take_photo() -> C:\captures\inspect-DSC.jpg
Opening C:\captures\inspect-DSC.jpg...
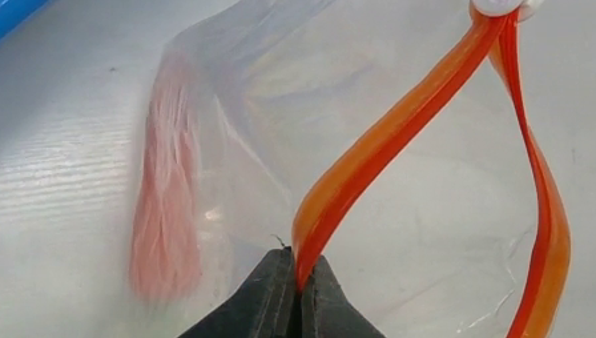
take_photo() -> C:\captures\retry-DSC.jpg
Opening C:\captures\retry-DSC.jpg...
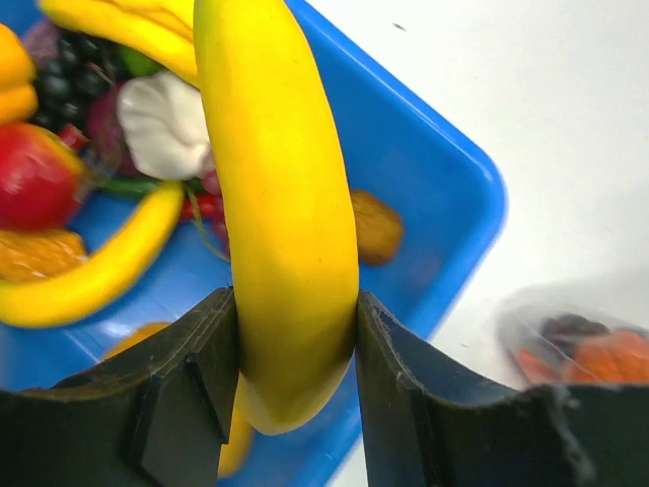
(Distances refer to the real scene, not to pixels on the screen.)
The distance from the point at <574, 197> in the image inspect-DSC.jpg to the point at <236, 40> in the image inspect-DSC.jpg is 0.33 m.
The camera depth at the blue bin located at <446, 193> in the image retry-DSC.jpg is 0.32 m.
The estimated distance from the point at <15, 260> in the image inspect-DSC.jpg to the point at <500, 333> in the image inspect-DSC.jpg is 0.36 m.
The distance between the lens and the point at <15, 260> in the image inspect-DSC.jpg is 0.34 m.
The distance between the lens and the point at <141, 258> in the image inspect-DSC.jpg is 0.37 m.
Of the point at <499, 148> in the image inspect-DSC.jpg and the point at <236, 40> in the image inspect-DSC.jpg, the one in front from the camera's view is the point at <236, 40> in the image inspect-DSC.jpg.
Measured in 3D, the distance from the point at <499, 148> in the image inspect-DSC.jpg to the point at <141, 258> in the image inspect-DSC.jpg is 0.30 m.
